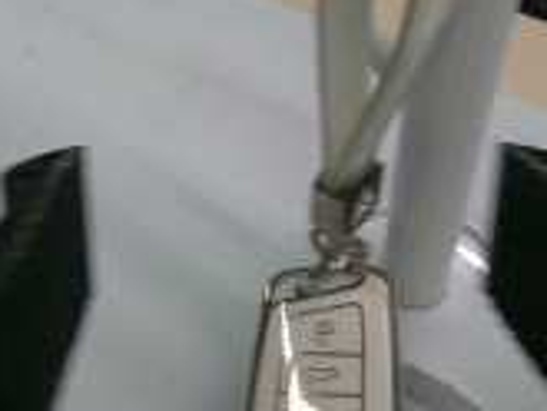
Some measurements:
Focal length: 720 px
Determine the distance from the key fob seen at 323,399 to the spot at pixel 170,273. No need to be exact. Approx. 75 mm
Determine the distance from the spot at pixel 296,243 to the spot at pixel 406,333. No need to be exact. Approx. 53 mm
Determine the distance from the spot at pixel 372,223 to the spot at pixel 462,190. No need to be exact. Approx. 59 mm
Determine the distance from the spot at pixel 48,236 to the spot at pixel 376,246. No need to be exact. Approx. 160 mm
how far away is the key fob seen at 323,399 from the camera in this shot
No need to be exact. Approx. 192 mm
